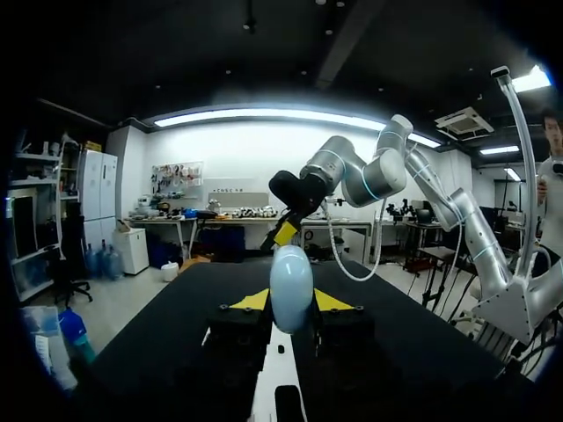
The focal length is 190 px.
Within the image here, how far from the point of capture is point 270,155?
302.3 centimetres

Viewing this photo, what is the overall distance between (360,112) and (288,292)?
3411mm

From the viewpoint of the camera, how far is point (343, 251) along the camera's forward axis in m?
3.195

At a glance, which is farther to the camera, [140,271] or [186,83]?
[186,83]

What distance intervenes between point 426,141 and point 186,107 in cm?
488.6

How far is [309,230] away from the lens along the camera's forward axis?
2.746m

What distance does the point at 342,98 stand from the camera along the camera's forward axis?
2.639m

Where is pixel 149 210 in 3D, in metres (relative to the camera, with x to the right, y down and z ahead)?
(-2.429, -0.180, 2.400)

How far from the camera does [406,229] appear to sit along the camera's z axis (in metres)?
3.355

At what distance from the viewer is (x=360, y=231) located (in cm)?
258.6

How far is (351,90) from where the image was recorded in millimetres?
2619

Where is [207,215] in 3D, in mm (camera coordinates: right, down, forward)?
(-1241, -78, 2435)

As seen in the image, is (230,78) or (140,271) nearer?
(140,271)

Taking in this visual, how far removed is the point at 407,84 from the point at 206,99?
3.535 meters

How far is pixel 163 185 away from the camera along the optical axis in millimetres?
2791

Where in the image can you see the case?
(292, 288)

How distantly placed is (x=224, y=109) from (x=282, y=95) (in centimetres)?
98.7

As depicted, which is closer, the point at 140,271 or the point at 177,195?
the point at 140,271
